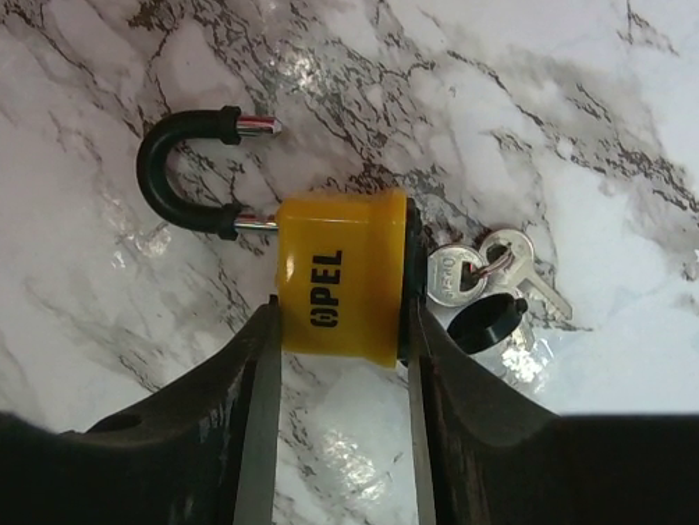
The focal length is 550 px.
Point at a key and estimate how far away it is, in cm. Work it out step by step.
Position in the image: (451, 259)
Edge pixels: (457, 245), (457, 307)
Span in the image = 307 - 245 = 62 px
Actual span ≈ 1.9 cm
Depth = focal length * actual span / span in the image = 550 * 1.9 / 62 = 16.9 cm
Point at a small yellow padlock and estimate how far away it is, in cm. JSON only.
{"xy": [352, 248], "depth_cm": 14.2}
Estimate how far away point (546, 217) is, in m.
0.172
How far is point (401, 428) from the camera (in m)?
0.184
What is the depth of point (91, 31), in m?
0.153
